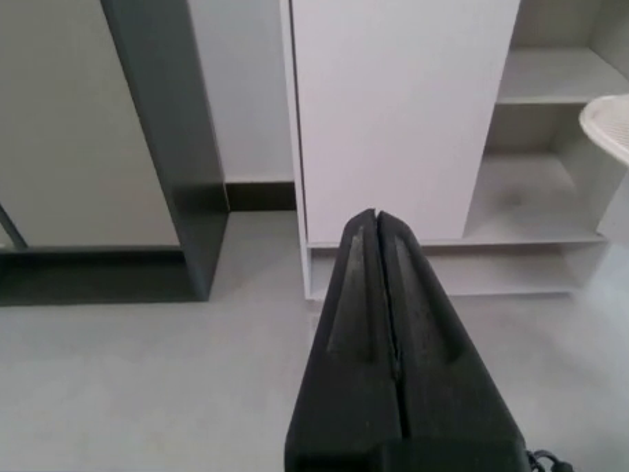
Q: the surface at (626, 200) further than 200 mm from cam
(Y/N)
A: Y
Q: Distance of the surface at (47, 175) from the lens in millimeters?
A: About 557 mm.
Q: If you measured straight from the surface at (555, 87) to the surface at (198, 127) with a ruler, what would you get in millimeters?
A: Estimated: 493 mm.
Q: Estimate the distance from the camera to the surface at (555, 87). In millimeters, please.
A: 543 mm or so.
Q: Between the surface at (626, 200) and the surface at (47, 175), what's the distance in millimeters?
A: Close to 719 mm.
